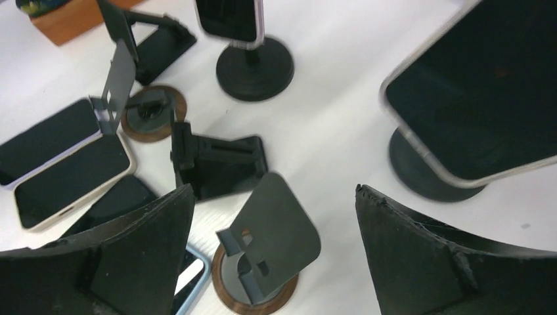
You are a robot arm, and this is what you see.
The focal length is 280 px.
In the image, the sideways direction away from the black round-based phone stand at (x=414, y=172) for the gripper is left.
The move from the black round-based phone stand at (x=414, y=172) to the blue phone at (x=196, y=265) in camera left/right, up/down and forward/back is 0.242 m left, 0.100 m down and 0.010 m back.
